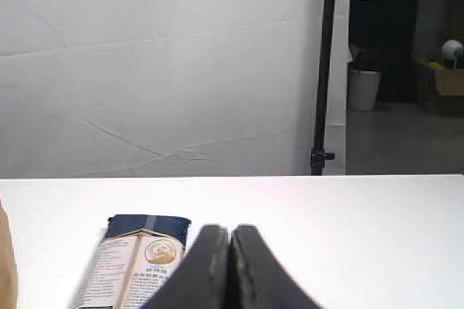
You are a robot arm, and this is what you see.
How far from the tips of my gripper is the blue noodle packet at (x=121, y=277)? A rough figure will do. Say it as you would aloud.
Three hundred eighty-three millimetres.
